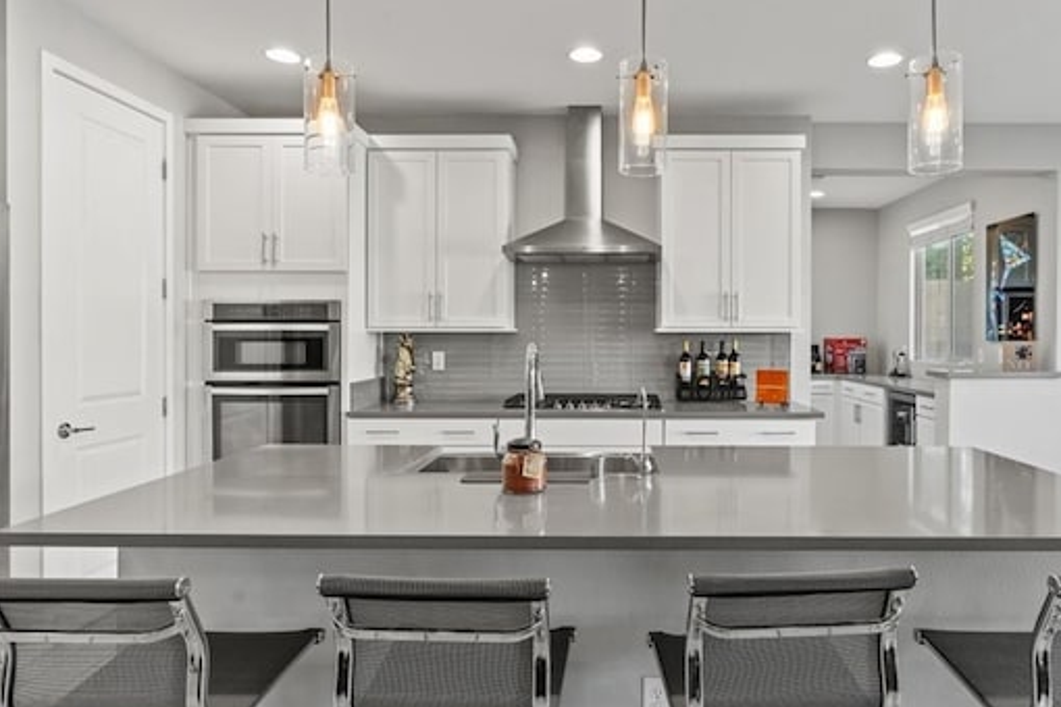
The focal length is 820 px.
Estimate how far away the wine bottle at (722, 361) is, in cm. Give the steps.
Edges: (720, 339), (722, 383)
Physical size ≈ 25.5 cm
Size in the image = √((722 - 720)² + (383 - 339)²) = 44 px
Depth = focal length · physical size / size in the image = 820 · 25.5 / 44 = 475.2 cm
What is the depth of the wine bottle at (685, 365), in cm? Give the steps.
Edges: (685, 339), (685, 390)
Physical size ≈ 29.9 cm
Size in the image = 390 - 339 = 51 px
Depth = focal length · physical size / size in the image = 820 · 29.9 / 51 = 480.7 cm
